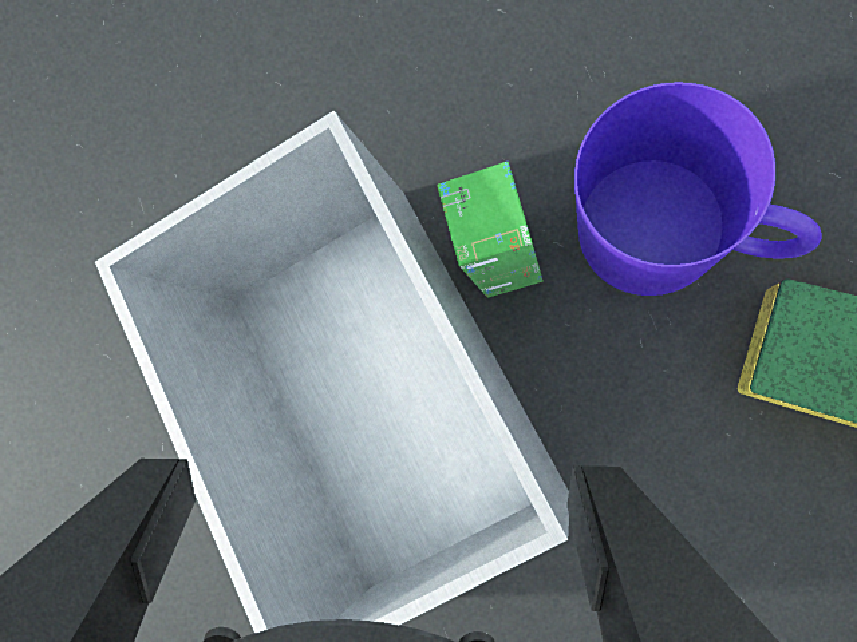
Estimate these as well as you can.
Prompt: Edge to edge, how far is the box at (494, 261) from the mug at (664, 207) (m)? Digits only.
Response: 0.027

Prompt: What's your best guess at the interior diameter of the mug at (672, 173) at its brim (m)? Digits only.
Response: 0.089

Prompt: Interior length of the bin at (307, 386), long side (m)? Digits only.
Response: 0.214

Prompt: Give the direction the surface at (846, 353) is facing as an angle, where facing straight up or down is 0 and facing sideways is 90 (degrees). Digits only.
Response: 0

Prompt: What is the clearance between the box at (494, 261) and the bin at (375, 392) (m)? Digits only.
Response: 0.015

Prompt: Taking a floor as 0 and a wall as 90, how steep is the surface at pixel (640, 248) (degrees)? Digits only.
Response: 0

